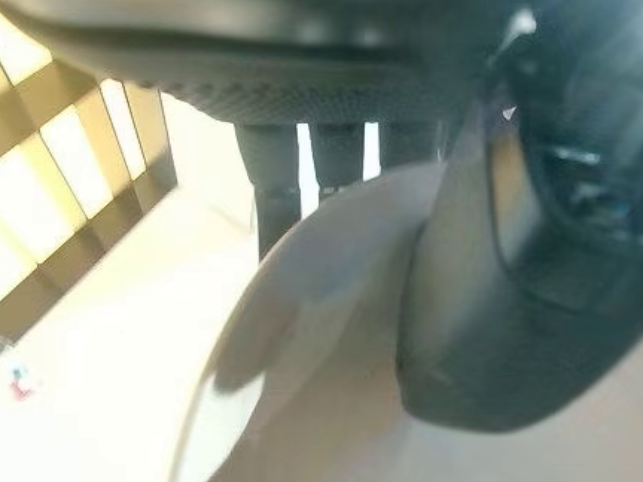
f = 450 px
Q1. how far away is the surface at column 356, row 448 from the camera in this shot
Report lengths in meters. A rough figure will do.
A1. The surface at column 356, row 448 has a depth from the camera of 0.10 m.

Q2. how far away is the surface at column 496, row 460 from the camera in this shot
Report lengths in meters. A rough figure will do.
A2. The surface at column 496, row 460 has a depth from the camera of 0.11 m.

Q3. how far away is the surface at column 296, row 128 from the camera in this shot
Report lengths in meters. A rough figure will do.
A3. The surface at column 296, row 128 has a depth from the camera of 0.10 m.

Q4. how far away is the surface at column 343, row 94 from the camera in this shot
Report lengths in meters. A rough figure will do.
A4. The surface at column 343, row 94 has a depth from the camera of 0.07 m.

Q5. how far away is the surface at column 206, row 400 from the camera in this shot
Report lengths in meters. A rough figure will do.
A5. The surface at column 206, row 400 has a depth from the camera of 0.09 m.

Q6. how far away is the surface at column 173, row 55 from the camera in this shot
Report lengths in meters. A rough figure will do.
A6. The surface at column 173, row 55 has a depth from the camera of 0.06 m.

